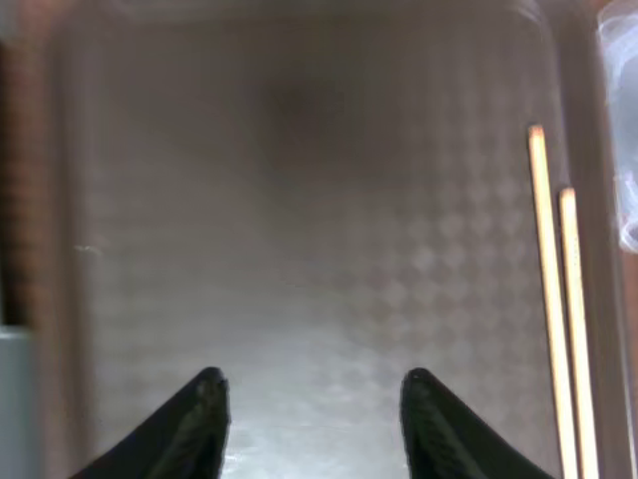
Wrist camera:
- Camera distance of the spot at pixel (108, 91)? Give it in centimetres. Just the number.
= 22.1
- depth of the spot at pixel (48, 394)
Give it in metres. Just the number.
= 0.214
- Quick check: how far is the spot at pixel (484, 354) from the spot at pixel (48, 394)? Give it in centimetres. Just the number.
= 23.0
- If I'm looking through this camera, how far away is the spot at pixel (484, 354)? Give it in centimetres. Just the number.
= 23.8
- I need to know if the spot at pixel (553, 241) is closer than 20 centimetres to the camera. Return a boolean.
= false
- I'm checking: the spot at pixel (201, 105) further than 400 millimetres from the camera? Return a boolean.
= false
